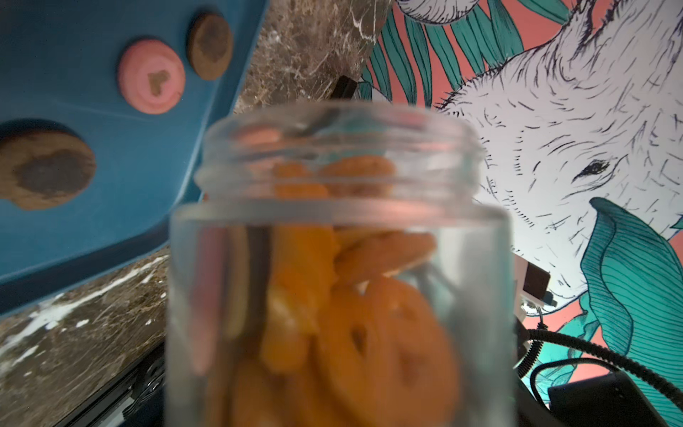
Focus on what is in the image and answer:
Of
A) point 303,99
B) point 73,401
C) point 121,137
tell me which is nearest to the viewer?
point 121,137

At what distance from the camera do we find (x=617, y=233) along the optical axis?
0.460 m

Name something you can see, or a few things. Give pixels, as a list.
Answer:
- cookies [369,333]

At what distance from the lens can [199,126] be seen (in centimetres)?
15.7

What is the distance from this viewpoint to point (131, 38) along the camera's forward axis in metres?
0.101

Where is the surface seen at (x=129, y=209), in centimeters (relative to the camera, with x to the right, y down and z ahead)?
(-12.1, 0.1, 14.0)

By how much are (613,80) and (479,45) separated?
0.770ft

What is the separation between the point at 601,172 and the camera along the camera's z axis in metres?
0.451

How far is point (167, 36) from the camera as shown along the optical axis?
115 millimetres

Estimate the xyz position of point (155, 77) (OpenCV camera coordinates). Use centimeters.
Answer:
(-8.3, -5.6, 11.1)

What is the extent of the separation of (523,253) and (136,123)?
0.632 meters

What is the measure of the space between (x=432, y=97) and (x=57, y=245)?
0.549 m

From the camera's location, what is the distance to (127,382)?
0.228 m

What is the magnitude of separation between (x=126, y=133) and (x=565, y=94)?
2.097 ft

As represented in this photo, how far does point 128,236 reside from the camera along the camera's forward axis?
14.9cm

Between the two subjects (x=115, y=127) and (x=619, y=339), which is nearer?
(x=115, y=127)

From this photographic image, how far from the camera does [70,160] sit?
0.092 metres

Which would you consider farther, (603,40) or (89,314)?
(603,40)
